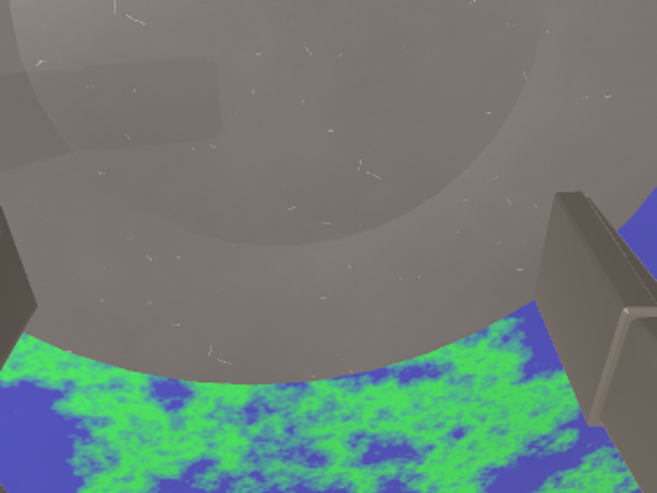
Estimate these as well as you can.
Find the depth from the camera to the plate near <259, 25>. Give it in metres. Roughly 0.163 metres from the viewpoint.
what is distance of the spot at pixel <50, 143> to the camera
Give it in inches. 6.9 inches, roughly.
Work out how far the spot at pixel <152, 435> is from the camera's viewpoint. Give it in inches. The depth is 10.7 inches.
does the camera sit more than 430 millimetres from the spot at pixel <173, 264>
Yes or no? No
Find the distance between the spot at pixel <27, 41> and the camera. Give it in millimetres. Roughly 158 millimetres.
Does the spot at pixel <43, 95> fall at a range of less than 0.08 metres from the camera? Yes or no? No
